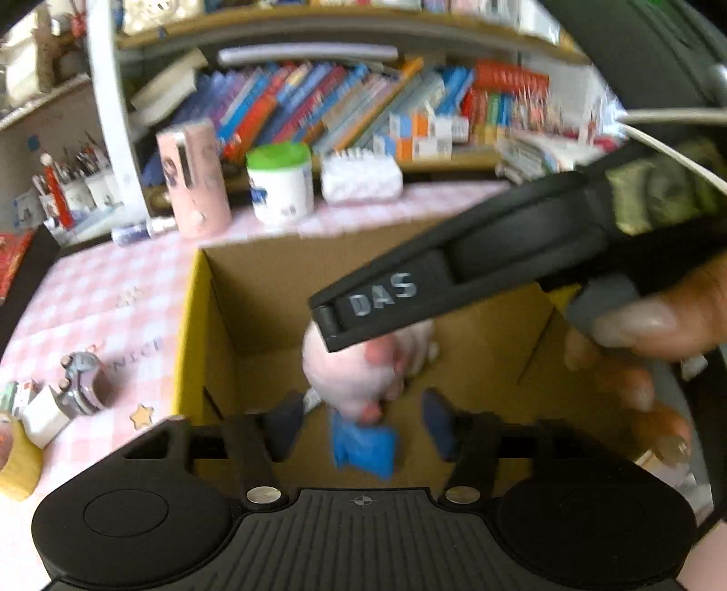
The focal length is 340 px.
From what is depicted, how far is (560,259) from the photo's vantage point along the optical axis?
0.216ft

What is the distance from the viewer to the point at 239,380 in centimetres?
26.2

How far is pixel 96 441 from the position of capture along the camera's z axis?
212 millimetres

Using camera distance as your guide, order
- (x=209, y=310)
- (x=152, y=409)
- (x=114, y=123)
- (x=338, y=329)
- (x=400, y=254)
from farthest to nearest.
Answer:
(x=114, y=123), (x=152, y=409), (x=209, y=310), (x=338, y=329), (x=400, y=254)

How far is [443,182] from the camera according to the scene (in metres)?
0.596

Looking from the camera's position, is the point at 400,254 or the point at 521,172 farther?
the point at 521,172

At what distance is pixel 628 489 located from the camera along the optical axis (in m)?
0.049

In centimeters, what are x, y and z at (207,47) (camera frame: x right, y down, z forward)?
(-26.2, -44.2, 38.8)

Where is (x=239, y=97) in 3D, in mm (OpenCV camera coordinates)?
(-210, -362, 456)

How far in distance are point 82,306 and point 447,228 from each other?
47.4cm

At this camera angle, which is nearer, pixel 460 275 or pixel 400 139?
pixel 460 275

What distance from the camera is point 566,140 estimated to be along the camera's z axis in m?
0.524

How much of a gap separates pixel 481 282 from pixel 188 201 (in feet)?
1.450

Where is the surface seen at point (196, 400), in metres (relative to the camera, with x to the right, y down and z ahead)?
(-0.079, 0.041, 0.142)

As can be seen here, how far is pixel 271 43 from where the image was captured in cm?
42.3

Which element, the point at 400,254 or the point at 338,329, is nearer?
the point at 400,254

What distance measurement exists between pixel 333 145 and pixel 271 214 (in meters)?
0.219

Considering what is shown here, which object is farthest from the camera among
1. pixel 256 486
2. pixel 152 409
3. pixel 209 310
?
pixel 152 409

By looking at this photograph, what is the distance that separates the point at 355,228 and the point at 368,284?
151 millimetres

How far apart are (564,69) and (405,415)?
33.13 inches

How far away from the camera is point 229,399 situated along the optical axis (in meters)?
0.215

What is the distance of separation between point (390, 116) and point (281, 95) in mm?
200

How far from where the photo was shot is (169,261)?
1.318ft
